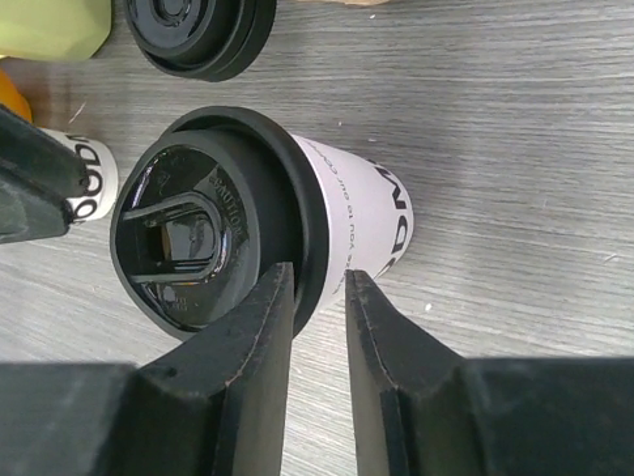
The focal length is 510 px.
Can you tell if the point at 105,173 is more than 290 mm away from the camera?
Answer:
yes
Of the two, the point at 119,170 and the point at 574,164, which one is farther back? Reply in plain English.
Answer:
Of the point at 119,170 and the point at 574,164, the one with the larger depth is the point at 119,170.
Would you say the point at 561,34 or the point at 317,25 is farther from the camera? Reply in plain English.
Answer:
Out of the point at 561,34 and the point at 317,25, the one further from the camera is the point at 317,25.
